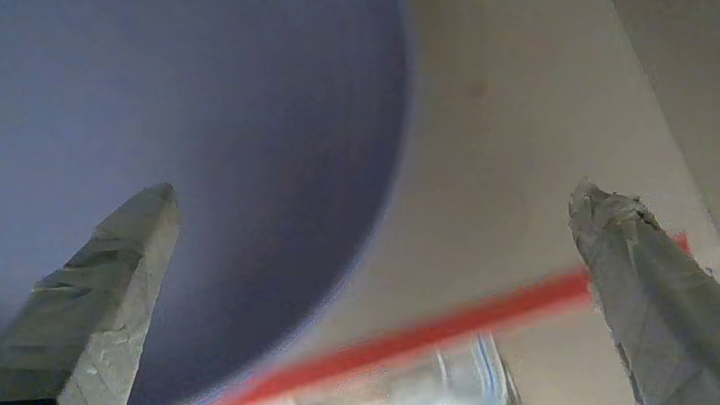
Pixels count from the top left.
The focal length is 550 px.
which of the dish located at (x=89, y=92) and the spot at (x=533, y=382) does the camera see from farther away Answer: spot at (x=533, y=382)
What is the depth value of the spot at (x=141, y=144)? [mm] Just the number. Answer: 174
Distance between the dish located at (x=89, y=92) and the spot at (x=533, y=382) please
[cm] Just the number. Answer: 32.0
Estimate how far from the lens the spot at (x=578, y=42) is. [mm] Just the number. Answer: 184
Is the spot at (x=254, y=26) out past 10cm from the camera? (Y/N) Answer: Y
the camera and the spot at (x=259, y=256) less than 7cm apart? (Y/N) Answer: N
